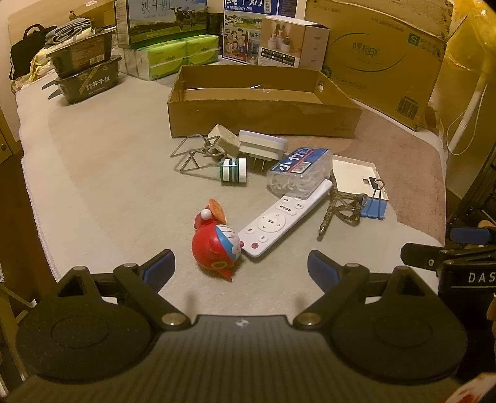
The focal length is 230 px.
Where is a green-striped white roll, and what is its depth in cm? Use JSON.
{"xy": [233, 168], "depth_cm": 28.0}
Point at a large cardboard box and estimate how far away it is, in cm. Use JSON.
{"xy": [293, 42], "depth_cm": 45.0}
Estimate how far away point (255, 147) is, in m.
0.288
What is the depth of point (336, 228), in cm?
26.0
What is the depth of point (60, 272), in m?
0.188
